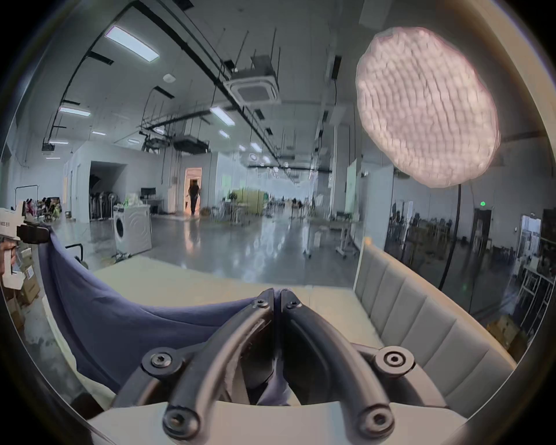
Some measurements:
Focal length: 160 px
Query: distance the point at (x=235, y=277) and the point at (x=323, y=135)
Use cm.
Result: I'd say 708.1 cm.
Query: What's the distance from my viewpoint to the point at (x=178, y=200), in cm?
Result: I'd say 716.7 cm.
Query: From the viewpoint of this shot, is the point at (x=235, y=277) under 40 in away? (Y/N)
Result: N
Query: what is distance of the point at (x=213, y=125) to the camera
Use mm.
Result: About 6837 mm from the camera.
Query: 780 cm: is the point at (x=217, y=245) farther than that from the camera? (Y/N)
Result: N
